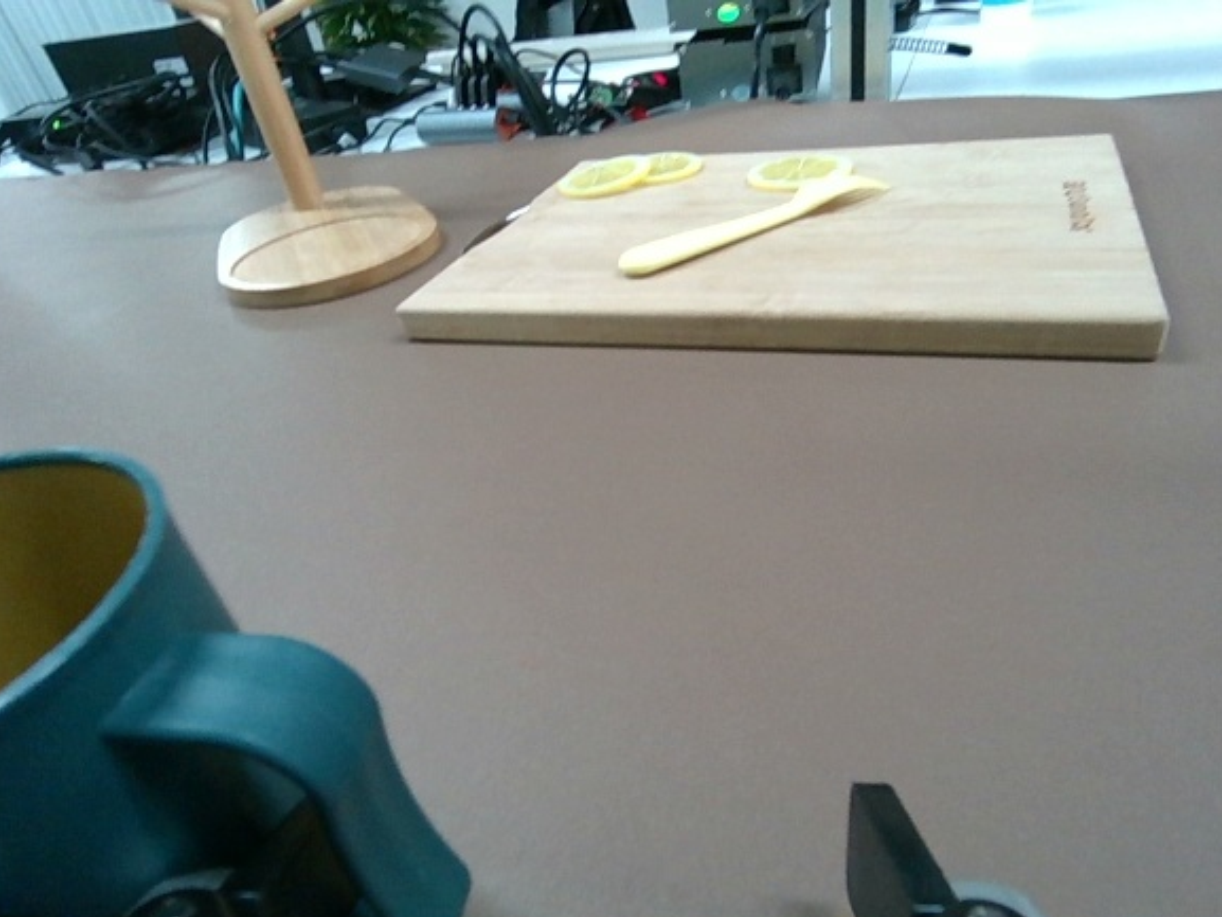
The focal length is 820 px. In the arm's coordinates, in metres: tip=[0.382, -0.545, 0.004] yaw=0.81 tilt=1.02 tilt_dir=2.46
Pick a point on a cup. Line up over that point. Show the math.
Cup: at (153, 740)
Where the gripper would land: (620, 861)
Error right in the picture ~ -0.044 m
Error up in the picture ~ -0.029 m (measured in the arm's xy plane; from this camera angle, the point appears above the landing spot)
Picture right, in the arm's axes = (cos(yaw), sin(yaw)) = (cos(0.81), sin(0.81)) = (0.689, 0.724)
Picture up, in the arm's axes = (-sin(yaw), cos(yaw)) = (-0.724, 0.689)
Move = error right * picture right + error up * picture up = -0.044 * (0.689, 0.724) + (-0.029) * (-0.724, 0.689) = (-0.009, -0.052) m
Target = tip + move = (0.382, -0.545) + (-0.009, -0.052) = (0.373, -0.597) m
Distance to move = sqrt((-0.009)**2 + (-0.052)**2) = 0.053 m
Lined up before the move (within 0.02 m)? 0.053 >= 0.02, so no
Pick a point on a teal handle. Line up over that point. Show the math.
Teal handle: at (276, 699)
Where the gripper would land: (620, 861)
Error right in the picture ~ -0.030 m
Error up in the picture ~ -0.023 m (measured in the arm's xy plane; from this camera angle, the point appears above the landing spot)
Picture right, in the arm's axes = (cos(yaw), sin(yaw)) = (cos(0.81), sin(0.81)) = (0.689, 0.724)
Picture up, in the arm's axes = (-sin(yaw), cos(yaw)) = (-0.724, 0.689)
Move = error right * picture right + error up * picture up = -0.030 * (0.689, 0.724) + (-0.023) * (-0.724, 0.689) = (-0.004, -0.038) m
Target = tip + move = (0.382, -0.545) + (-0.004, -0.038) = (0.378, -0.583) m
Distance to move = sqrt((-0.004)**2 + (-0.038)**2) = 0.038 m
Lined up before the move (within 0.02 m)? 0.038 >= 0.02, so no
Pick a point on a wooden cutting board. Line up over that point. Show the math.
Wooden cutting board: at (1000, 248)
Where the gripper would land: (620, 861)
Error right in the picture ~ 0.162 m
Error up in the picture ~ 0.258 m
Picture right, in the arm's axes = (cos(yaw), sin(yaw)) = (cos(0.81), sin(0.81)) = (0.689, 0.724)
Picture up, in the arm's axes = (-sin(yaw), cos(yaw)) = (-0.724, 0.689)
Move = error right * picture right + error up * picture up = 0.162 * (0.689, 0.724) + 0.258 * (-0.724, 0.689) = (-0.075, 0.295) m
Target = tip + move = (0.382, -0.545) + (-0.075, 0.295) = (0.307, -0.250) m
Distance to move = sqrt((-0.075)**2 + 0.295**2) = 0.304 m
Lined up before the move (within 0.02 m)? 0.304 >= 0.02, so no
